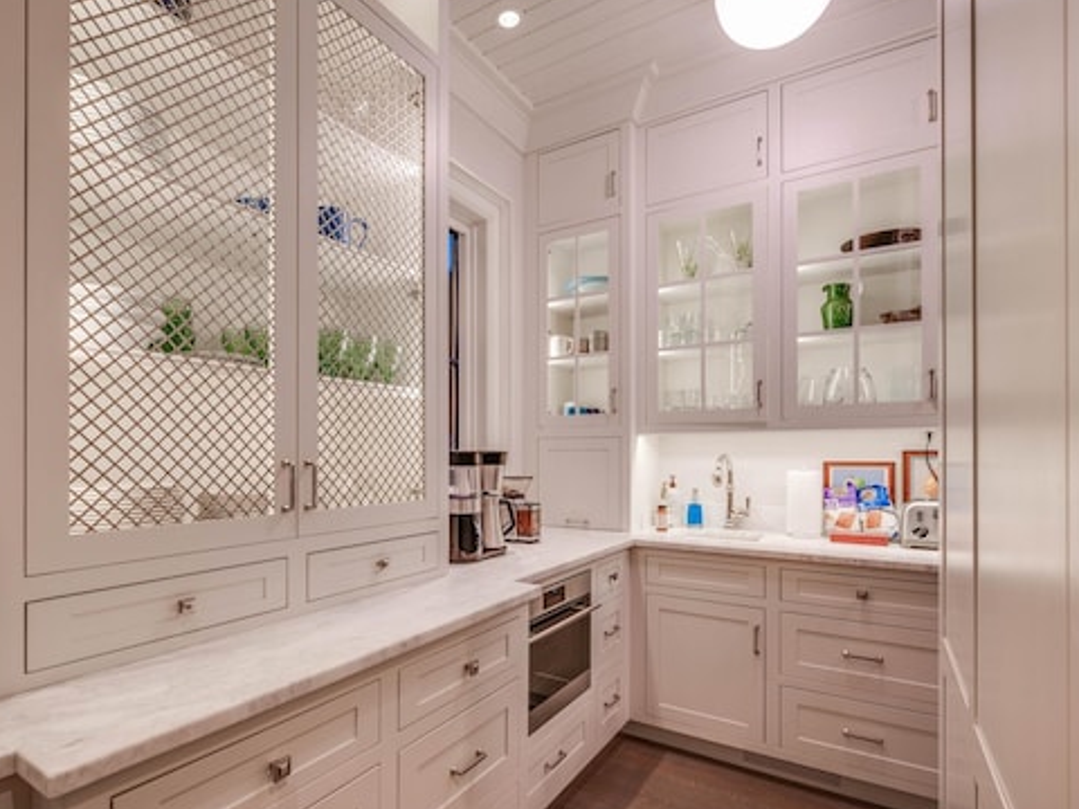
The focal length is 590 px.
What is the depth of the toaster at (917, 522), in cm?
235.0
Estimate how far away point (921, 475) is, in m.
2.592
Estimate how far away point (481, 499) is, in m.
2.145
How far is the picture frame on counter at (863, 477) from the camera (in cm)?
270.5
